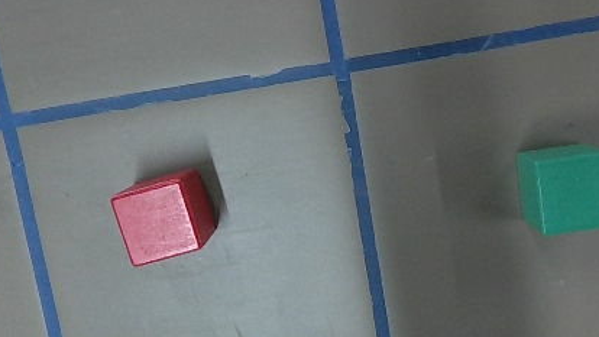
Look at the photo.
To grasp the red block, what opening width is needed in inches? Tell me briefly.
Probably around 2.5 in.
